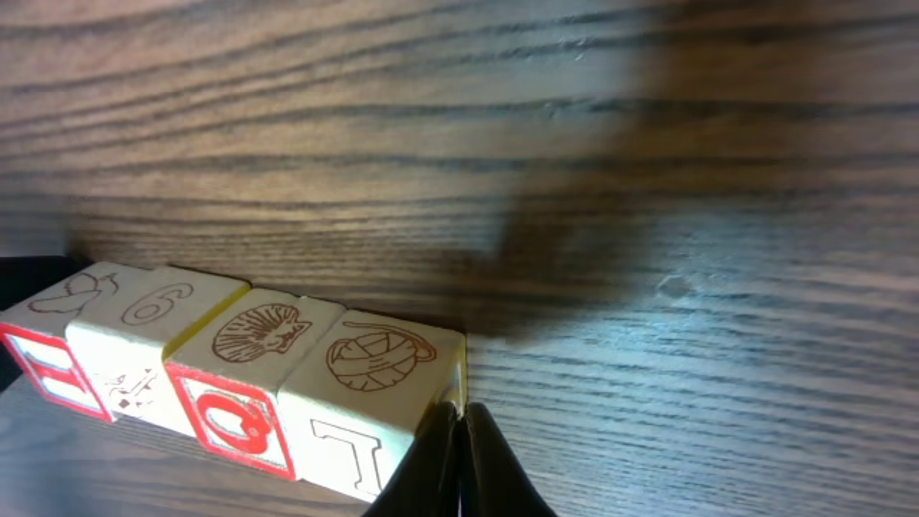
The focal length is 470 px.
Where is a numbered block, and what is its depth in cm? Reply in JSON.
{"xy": [33, 322], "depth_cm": 11.8}
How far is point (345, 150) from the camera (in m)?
0.094
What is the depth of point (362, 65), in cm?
8.3
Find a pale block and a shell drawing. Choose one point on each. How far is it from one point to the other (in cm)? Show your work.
Pale block: at (227, 368), depth: about 10.0 cm
Shell drawing: at (263, 331), depth: about 11.0 cm
Gap across the image: about 0.7 cm
Depth gap = 11.0 - 10.0 = 1.0 cm
Total distance = sqrt(gap across the image^2 + depth gap^2) = sqrt(0.7^2 + 1.0^2) = 1.2 cm
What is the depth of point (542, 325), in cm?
9.9
